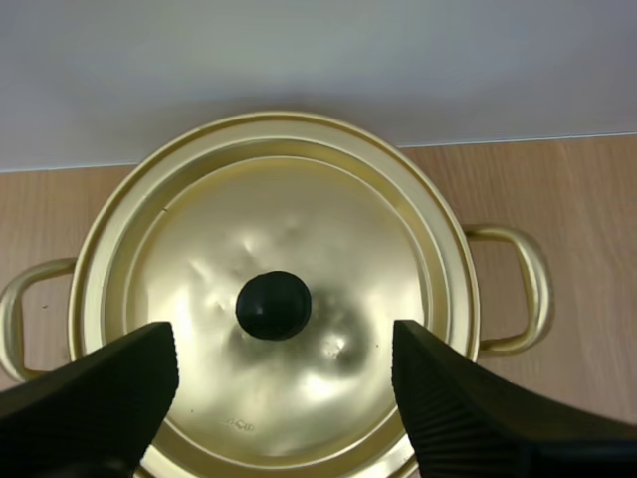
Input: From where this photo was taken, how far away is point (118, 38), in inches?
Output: approximately 4.9 inches
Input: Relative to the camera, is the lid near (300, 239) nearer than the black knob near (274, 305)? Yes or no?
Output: no
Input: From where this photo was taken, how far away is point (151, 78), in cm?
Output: approximately 14.9 centimeters
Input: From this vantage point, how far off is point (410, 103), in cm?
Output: approximately 18.2 centimeters
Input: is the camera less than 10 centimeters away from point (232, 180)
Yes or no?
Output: no
